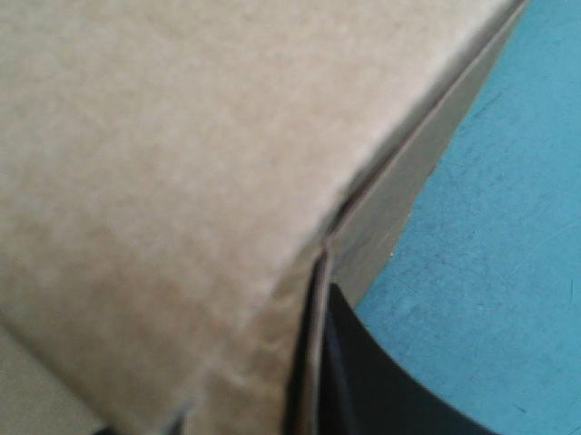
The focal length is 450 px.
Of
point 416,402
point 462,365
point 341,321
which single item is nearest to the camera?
point 416,402

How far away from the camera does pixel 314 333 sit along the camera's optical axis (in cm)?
9.3

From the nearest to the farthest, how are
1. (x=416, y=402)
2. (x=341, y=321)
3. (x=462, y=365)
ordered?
(x=416, y=402), (x=341, y=321), (x=462, y=365)

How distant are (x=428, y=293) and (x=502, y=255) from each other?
1.78 inches

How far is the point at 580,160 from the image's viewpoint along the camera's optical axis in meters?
0.26

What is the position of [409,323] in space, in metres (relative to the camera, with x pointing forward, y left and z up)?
(0.232, -0.062, -0.066)

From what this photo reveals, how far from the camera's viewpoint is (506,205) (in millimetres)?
250

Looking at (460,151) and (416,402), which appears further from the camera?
(460,151)

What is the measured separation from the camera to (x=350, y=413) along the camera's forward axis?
6.4cm

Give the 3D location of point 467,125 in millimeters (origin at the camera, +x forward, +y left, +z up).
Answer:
(269, -106, 42)

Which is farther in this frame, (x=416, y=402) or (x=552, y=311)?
(x=552, y=311)

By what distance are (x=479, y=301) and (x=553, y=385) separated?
0.161 feet

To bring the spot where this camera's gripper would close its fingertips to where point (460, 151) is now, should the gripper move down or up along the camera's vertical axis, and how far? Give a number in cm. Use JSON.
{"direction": "up", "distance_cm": 5.8}

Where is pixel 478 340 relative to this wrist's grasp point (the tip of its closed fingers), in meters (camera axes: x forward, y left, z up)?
(0.104, -0.093, -0.040)

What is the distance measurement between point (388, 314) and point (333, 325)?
15.2 cm

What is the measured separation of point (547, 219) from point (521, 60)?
10.4 cm

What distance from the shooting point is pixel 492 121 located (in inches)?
10.55

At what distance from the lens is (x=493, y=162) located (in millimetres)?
259

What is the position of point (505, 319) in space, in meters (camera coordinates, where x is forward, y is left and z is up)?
(0.229, -0.109, -0.063)

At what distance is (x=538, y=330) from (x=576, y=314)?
21 mm

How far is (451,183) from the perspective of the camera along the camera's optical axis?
25.7 cm

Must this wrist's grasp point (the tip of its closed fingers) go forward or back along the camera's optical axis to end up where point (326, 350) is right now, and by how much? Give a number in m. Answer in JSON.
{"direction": "back", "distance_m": 0.037}

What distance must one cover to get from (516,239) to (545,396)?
0.08 m

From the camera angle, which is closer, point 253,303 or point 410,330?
point 253,303

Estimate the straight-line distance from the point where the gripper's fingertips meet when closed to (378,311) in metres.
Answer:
0.12

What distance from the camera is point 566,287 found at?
9.14 inches

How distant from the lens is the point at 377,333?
23.1 cm
